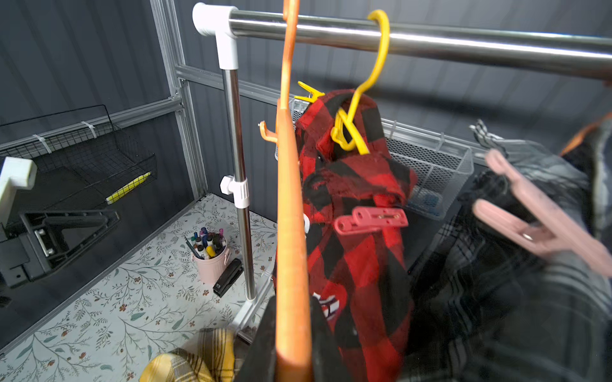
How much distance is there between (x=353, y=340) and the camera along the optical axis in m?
0.177

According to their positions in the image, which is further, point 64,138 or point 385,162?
point 64,138

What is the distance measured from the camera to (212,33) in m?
0.250

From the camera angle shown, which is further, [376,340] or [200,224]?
[200,224]

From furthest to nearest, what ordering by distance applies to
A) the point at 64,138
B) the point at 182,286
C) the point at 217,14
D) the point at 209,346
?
the point at 182,286 > the point at 64,138 > the point at 209,346 > the point at 217,14

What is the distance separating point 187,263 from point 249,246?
0.371 m

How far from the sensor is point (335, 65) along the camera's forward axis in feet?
1.573

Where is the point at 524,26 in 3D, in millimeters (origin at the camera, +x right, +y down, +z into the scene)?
(353, -232, 331)

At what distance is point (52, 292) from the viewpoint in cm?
57.5

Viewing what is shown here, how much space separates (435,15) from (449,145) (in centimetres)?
22.1

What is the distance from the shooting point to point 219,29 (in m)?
0.239

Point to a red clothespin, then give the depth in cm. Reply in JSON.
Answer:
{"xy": [370, 220], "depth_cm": 16.4}

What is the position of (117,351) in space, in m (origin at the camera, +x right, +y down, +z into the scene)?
(-0.420, 0.361, 0.504)

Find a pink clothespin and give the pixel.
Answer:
[553,217]

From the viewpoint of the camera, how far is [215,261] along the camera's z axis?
0.590 meters

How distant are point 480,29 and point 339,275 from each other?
214 mm

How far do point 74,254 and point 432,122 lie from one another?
1.987 ft

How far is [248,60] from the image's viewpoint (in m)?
0.579

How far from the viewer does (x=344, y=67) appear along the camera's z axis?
47.5cm
